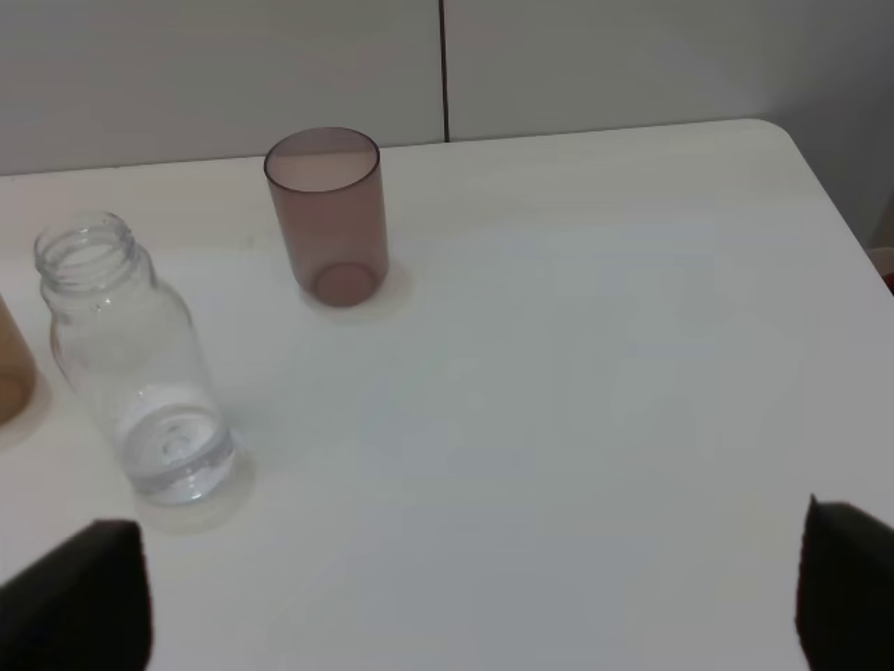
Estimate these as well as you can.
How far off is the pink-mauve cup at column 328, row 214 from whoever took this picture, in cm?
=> 49.7 centimetres or so.
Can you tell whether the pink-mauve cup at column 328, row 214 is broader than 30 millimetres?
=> Yes
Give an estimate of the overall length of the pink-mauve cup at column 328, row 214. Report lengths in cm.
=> It comes to about 11.2 centimetres.
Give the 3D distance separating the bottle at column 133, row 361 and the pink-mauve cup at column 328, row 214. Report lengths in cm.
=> Roughly 15.8 centimetres in a straight line.
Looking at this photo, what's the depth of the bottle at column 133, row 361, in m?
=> Roughly 0.385 metres.
